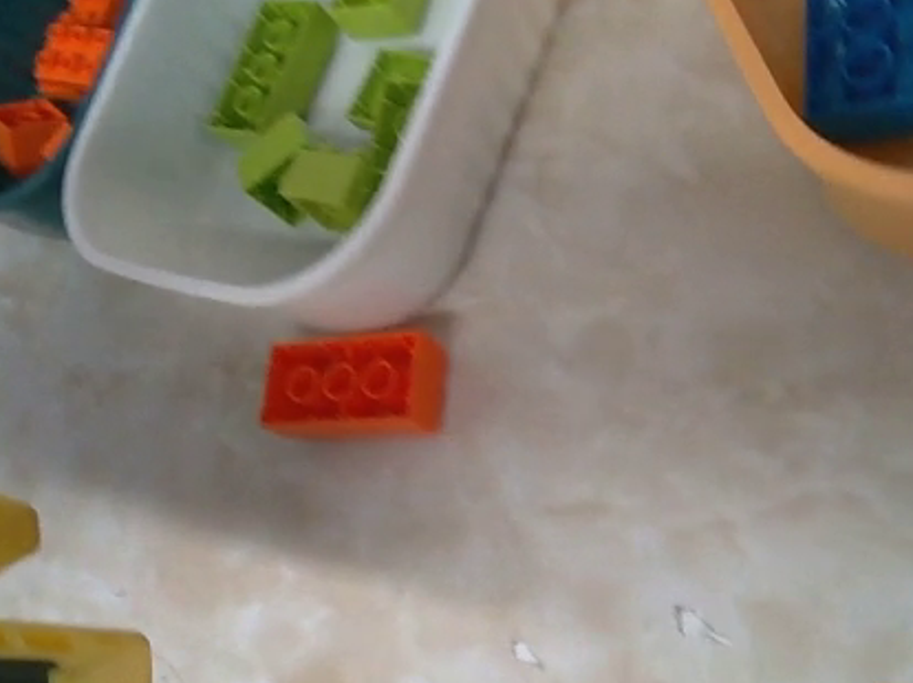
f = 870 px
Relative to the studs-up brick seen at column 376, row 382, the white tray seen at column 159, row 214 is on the left in the image.
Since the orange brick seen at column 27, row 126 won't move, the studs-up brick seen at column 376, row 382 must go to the left in the image to meet it.
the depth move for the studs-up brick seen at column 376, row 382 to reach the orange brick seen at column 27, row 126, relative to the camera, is farther
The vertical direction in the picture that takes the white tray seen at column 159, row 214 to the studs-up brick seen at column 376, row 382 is down.
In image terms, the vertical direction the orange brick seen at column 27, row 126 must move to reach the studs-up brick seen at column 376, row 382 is down.
